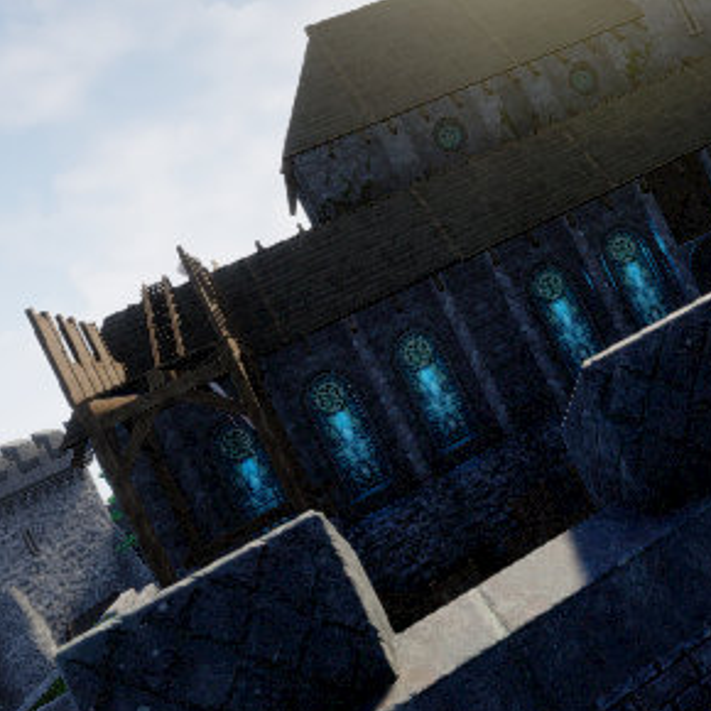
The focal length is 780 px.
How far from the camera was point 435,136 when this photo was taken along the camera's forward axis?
28.8 meters

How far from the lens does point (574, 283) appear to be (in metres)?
25.7

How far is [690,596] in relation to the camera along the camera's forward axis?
4.19 m

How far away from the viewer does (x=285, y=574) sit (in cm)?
439

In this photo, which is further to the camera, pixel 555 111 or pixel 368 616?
pixel 555 111

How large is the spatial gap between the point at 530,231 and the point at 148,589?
2482 centimetres

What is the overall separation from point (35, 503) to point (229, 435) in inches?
1512

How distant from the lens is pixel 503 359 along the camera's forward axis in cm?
2564

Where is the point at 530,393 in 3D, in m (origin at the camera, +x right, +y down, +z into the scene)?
(5.84, 1.22, 25.65)

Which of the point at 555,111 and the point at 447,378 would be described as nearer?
the point at 447,378

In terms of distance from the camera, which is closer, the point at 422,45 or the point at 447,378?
the point at 447,378

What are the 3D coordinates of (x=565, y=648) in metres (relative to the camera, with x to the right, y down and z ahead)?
(1.11, 1.50, 4.16)

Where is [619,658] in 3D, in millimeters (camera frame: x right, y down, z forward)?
(1404, 1582, 4168)

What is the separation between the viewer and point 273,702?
4.38 m

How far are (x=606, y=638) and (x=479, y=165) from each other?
24514mm

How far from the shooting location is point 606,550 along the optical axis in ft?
14.6

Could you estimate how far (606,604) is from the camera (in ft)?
13.7

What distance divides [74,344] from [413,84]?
15594 mm

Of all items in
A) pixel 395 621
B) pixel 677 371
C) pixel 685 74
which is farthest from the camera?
pixel 685 74

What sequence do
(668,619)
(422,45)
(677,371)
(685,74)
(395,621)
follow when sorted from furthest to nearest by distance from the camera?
1. (422,45)
2. (685,74)
3. (395,621)
4. (677,371)
5. (668,619)

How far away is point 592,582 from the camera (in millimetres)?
4178

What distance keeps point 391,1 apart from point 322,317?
1520cm

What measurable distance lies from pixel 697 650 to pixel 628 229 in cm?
2374
